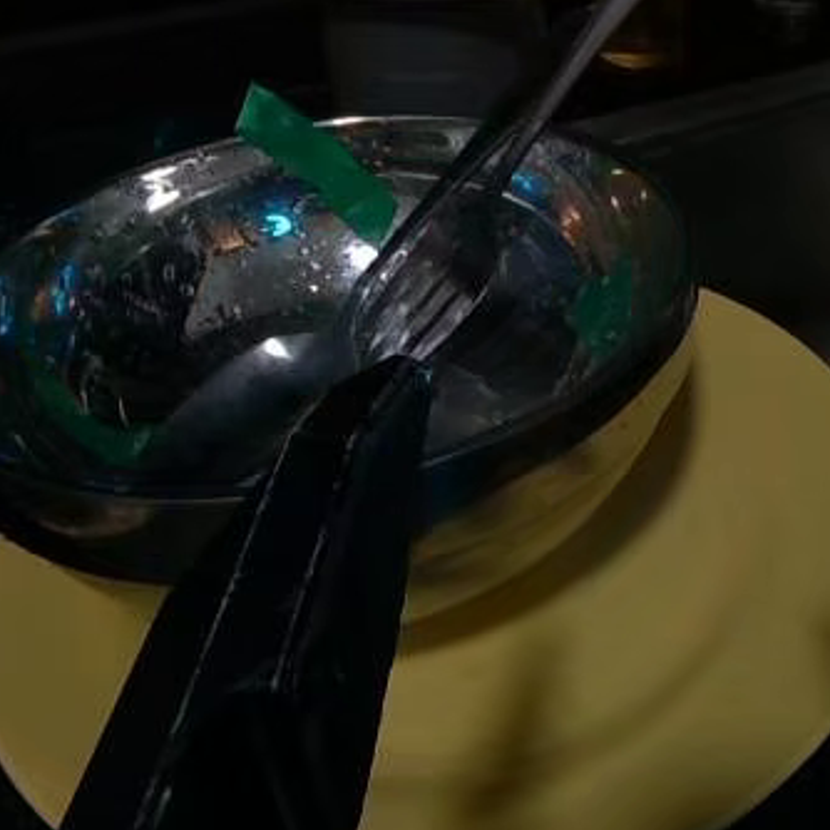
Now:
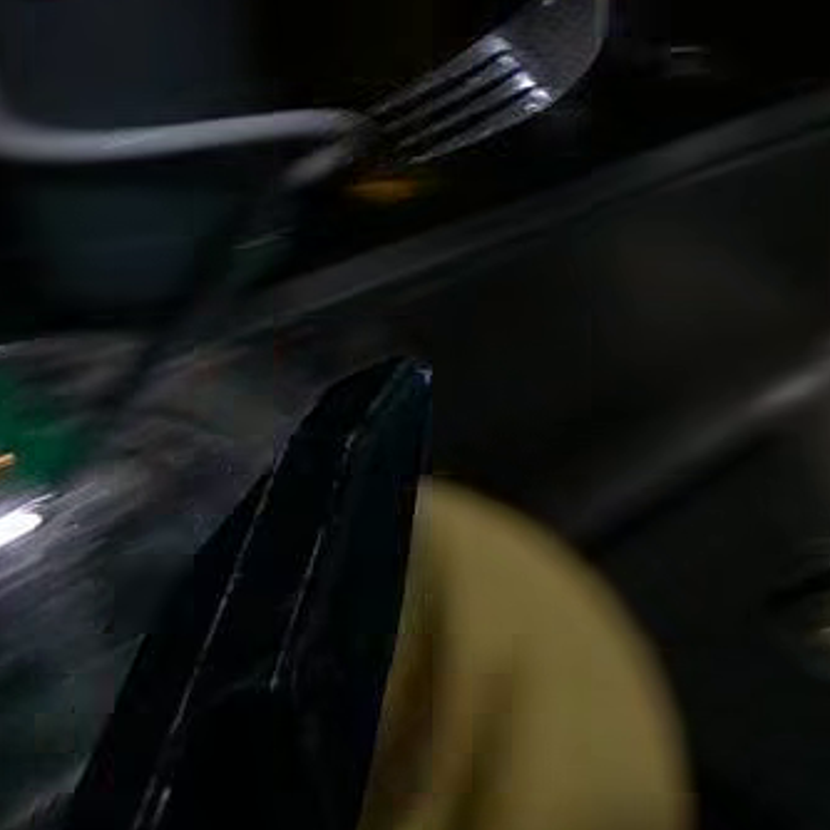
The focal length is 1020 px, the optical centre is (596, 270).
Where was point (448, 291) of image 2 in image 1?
[678, 158]
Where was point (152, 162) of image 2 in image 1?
[443, 6]
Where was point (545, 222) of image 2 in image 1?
[774, 105]
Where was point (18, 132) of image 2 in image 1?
out of view
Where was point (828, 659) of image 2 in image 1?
out of view
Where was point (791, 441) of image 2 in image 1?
out of view
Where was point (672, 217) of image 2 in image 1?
out of view
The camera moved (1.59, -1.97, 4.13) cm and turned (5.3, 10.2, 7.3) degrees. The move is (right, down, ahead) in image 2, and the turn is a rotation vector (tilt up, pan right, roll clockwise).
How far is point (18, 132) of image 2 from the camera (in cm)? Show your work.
Same point in image 1: out of view, so can't triangulate
Estimated depth: about 39.7 cm
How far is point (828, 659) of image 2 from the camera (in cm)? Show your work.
Same point in image 1: out of view, so can't triangulate
Estimated depth: about 52.8 cm
